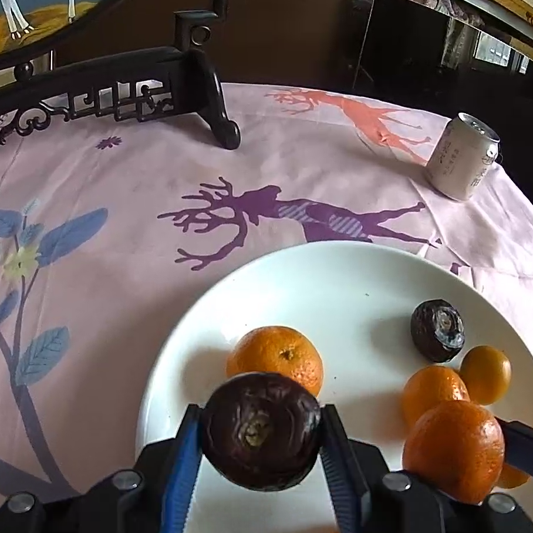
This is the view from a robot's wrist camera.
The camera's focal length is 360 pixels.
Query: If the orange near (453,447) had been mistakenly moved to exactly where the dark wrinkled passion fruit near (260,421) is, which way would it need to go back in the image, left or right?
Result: right
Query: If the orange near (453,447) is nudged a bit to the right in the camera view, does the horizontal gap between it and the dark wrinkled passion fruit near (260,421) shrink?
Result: no
